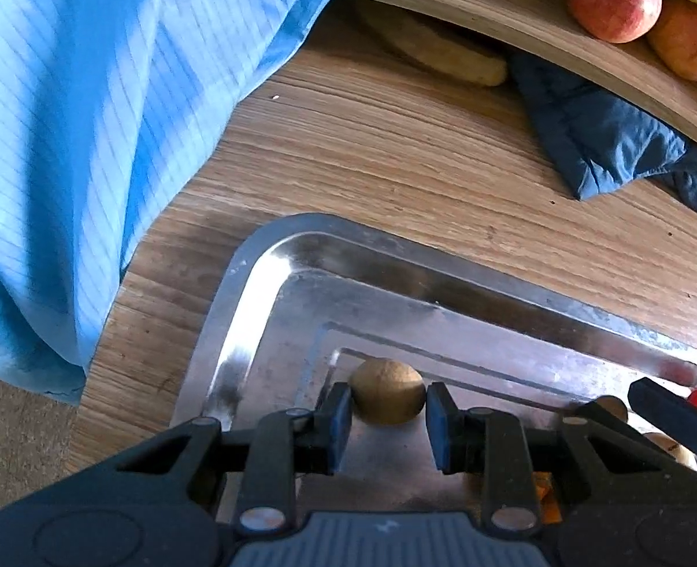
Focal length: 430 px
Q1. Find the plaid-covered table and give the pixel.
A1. I can't see the plaid-covered table here.

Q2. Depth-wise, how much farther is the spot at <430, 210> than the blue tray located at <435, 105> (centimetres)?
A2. The camera can't see the blue tray from here.

